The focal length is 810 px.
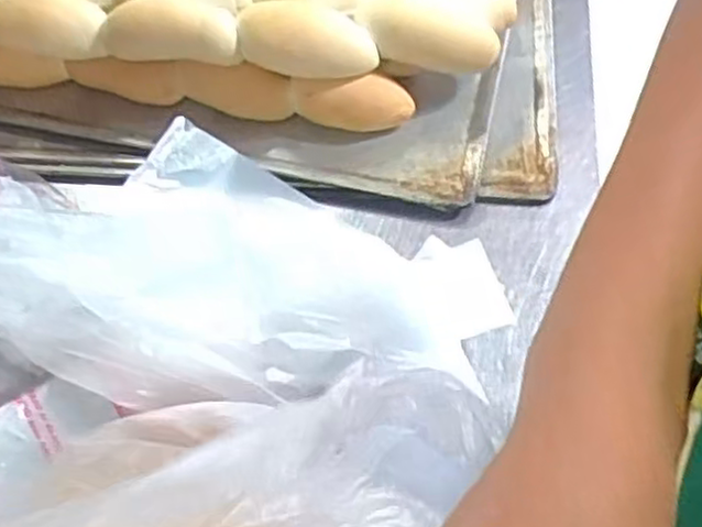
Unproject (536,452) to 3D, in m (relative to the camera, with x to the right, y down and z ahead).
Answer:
(0.050, 0.051, 0.220)

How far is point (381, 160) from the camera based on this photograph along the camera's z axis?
530 millimetres

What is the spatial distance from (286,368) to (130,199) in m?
0.142

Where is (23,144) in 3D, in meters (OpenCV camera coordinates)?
(-0.227, -0.082, 0.555)

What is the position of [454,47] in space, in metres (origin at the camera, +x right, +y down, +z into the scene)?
(0.067, -0.139, 0.522)

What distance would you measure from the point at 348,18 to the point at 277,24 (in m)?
0.045

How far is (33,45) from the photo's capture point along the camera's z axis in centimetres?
52.0

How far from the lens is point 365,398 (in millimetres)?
250

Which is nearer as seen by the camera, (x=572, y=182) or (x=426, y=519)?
(x=426, y=519)

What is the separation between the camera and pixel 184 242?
0.467 m

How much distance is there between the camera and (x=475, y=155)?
52.8cm

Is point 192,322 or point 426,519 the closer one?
point 426,519

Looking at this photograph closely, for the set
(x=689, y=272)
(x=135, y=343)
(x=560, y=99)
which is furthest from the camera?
(x=560, y=99)

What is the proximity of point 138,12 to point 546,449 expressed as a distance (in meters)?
0.403

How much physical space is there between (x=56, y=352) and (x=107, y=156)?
5.88 inches

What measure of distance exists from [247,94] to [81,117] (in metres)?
0.121

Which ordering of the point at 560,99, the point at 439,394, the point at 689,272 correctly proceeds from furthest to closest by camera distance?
the point at 560,99, the point at 439,394, the point at 689,272

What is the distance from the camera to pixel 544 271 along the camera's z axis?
0.499m

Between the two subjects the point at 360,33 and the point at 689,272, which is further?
the point at 360,33

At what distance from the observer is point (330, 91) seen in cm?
51.8

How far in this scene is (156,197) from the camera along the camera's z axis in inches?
19.06

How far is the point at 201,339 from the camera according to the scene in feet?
1.427
